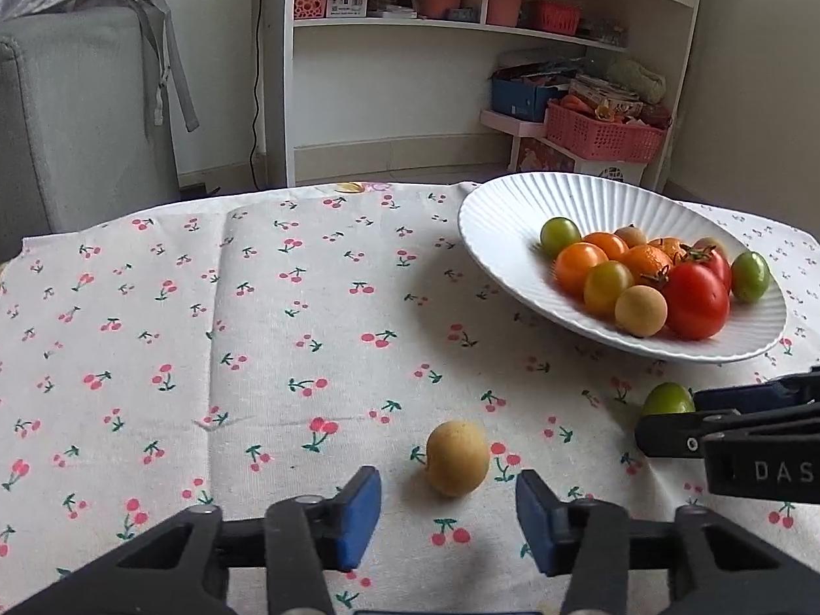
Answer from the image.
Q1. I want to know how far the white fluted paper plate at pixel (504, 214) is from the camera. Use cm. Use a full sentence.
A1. From where the picture was taken, the white fluted paper plate at pixel (504, 214) is about 29.9 cm away.

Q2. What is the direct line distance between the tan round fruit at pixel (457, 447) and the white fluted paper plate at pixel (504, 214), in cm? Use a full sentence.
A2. The direct distance between the tan round fruit at pixel (457, 447) and the white fluted paper plate at pixel (504, 214) works out to 18.5 cm.

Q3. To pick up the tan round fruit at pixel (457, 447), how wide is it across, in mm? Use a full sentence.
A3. To fit around the tan round fruit at pixel (457, 447), the fingers should spread 22 mm.

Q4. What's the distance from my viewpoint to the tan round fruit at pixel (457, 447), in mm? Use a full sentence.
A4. The z-distance from the camera to the tan round fruit at pixel (457, 447) is 166 mm.

